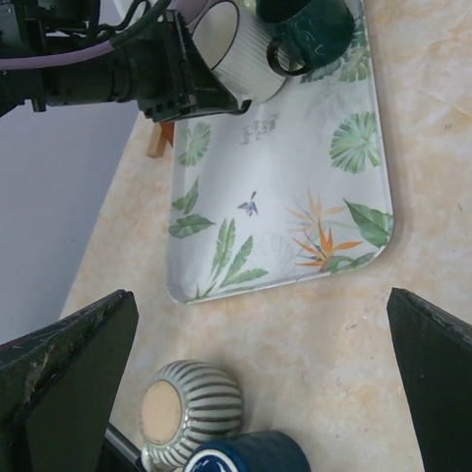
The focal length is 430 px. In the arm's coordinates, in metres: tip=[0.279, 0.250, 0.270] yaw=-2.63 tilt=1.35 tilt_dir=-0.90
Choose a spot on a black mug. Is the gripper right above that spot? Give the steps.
Black mug: pixel (308, 25)
Going straight down, the gripper lands at: (451, 373)
Offset right in the picture ≈ -0.066 m
Offset up in the picture ≈ 0.359 m
Picture right, in the arm's axes = (cos(yaw), sin(yaw)) = (cos(-2.63), sin(-2.63)) = (-0.872, -0.490)
Picture up, in the arm's axes = (-sin(yaw), cos(yaw)) = (0.490, -0.872)
Move = offset right * picture right + offset up * picture up = -0.066 * (-0.872, -0.490) + 0.359 * (0.490, -0.872) = (0.233, -0.281) m
New position = tip + move = (0.279, 0.250) + (0.233, -0.281) = (0.512, -0.031) m
Distance to move = sqrt(0.233^2 + (-0.281)^2) = 0.365 m
Lined up (within 0.02 m)? 0.365 >= 0.02, so no
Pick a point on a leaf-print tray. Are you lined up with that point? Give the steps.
Leaf-print tray: pixel (282, 215)
Going straight down, the gripper lands at: (451, 373)
Offset right in the picture ≈ -0.149 m
Offset up in the picture ≈ 0.181 m
Picture right, in the arm's axes = (cos(yaw), sin(yaw)) = (cos(-2.63), sin(-2.63)) = (-0.872, -0.490)
Picture up, in the arm's axes = (-sin(yaw), cos(yaw)) = (0.490, -0.872)
Move = offset right * picture right + offset up * picture up = -0.149 * (-0.872, -0.490) + 0.181 * (0.490, -0.872) = (0.219, -0.085) m
New position = tip + move = (0.279, 0.250) + (0.219, -0.085) = (0.498, 0.165) m
Distance to move = sqrt(0.219^2 + (-0.085)^2) = 0.235 m
Lined up (within 0.02 m)? 0.235 >= 0.02, so no
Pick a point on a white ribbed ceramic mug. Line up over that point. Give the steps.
White ribbed ceramic mug: pixel (233, 38)
Going straight down, the gripper lands at: (451, 373)
Offset right in the picture ≈ -0.132 m
Offset up in the picture ≈ 0.339 m
Picture right, in the arm's axes = (cos(yaw), sin(yaw)) = (cos(-2.63), sin(-2.63)) = (-0.872, -0.490)
Picture up, in the arm's axes = (-sin(yaw), cos(yaw)) = (0.490, -0.872)
Move = offset right * picture right + offset up * picture up = -0.132 * (-0.872, -0.490) + 0.339 * (0.490, -0.872) = (0.281, -0.231) m
New position = tip + move = (0.279, 0.250) + (0.281, -0.231) = (0.560, 0.019) m
Distance to move = sqrt(0.281^2 + (-0.231)^2) = 0.364 m
Lined up before moving (within 0.02 m)? 0.364 >= 0.02, so no
